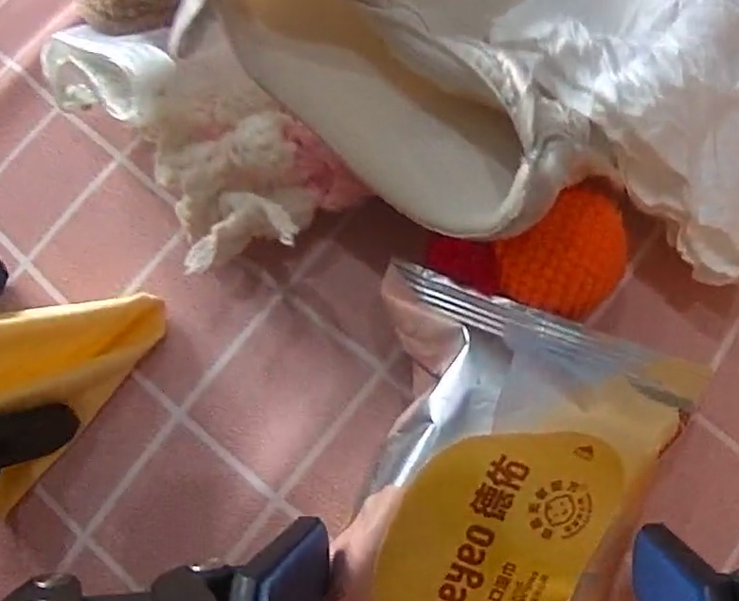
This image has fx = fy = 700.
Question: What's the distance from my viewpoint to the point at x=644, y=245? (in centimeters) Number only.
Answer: 20.9

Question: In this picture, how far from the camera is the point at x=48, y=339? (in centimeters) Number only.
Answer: 17.5

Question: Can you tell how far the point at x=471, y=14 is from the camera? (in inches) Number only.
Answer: 7.0

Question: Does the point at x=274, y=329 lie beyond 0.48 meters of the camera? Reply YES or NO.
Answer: NO

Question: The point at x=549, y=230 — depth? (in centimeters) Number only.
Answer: 17.0

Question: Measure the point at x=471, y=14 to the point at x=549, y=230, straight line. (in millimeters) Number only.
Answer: 63

